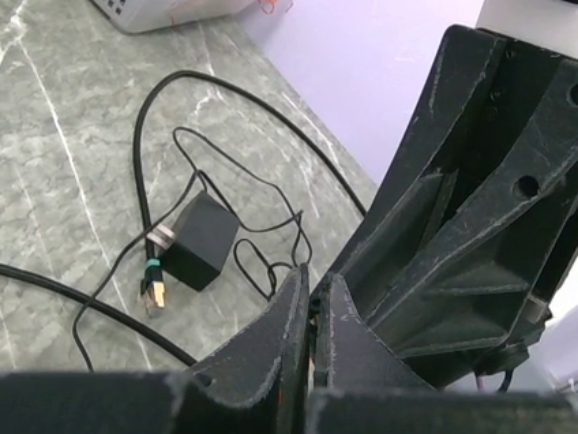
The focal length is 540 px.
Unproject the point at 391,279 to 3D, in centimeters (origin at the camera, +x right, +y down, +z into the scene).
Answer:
(3.7, 2.2, 19.0)

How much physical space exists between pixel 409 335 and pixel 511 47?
0.343ft

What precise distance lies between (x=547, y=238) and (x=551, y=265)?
0.02 meters

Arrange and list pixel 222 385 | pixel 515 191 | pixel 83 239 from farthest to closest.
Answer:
pixel 83 239, pixel 515 191, pixel 222 385

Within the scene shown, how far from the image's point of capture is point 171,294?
1.351 ft

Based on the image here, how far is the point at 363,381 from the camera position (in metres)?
0.08

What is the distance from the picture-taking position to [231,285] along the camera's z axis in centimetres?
45.7

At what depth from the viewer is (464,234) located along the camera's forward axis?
15.7cm

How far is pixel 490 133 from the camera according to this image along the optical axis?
0.19 meters

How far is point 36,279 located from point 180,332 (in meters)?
0.10

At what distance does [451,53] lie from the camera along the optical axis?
182 millimetres

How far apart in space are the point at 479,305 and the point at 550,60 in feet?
0.28

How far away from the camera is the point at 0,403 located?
3.4 centimetres

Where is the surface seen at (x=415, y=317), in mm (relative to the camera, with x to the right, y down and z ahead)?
(39, 31, 160)

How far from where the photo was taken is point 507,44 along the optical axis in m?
0.18

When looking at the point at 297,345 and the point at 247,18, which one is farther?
the point at 247,18

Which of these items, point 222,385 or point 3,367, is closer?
point 222,385

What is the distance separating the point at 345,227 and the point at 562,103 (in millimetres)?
485

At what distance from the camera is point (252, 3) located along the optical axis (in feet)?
2.67

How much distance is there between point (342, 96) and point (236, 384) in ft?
2.48

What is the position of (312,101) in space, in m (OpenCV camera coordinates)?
(0.038, -0.177, 0.821)

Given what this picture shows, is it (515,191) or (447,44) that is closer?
(515,191)

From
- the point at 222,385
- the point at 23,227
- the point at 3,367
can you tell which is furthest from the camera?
the point at 23,227
